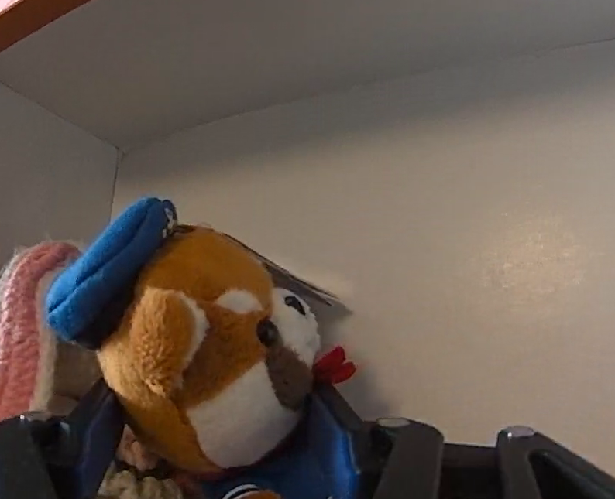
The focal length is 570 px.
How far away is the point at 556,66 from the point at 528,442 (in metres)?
0.162

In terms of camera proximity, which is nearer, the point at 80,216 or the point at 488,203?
the point at 488,203

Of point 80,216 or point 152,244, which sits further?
point 80,216

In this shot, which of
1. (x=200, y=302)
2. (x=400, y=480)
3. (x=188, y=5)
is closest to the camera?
(x=400, y=480)

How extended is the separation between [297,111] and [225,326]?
0.146 m

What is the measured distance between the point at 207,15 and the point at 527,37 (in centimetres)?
11.7

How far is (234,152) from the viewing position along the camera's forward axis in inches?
10.16

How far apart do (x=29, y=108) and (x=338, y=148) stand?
5.47 inches

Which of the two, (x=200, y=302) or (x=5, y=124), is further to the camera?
(x=5, y=124)

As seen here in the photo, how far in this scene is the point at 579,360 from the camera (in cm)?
17.3

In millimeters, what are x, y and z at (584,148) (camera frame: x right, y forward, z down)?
(100, 189, -36)

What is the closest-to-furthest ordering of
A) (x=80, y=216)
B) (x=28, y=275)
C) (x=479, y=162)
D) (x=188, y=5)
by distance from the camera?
(x=28, y=275), (x=188, y=5), (x=479, y=162), (x=80, y=216)

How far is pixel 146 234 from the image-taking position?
0.133 m

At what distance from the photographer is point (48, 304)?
133 mm

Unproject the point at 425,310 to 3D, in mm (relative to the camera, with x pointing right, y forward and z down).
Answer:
(42, 203, 21)

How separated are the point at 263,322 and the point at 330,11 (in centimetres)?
11.6

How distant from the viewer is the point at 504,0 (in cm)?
17.8

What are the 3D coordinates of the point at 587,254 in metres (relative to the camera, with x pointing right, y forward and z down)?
(0.095, 0.181, 0.002)

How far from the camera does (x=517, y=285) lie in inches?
7.47

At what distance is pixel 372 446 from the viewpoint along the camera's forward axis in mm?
102

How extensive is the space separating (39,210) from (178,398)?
0.158m

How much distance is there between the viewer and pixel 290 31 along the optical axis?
0.660ft

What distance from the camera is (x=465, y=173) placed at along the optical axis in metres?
0.209
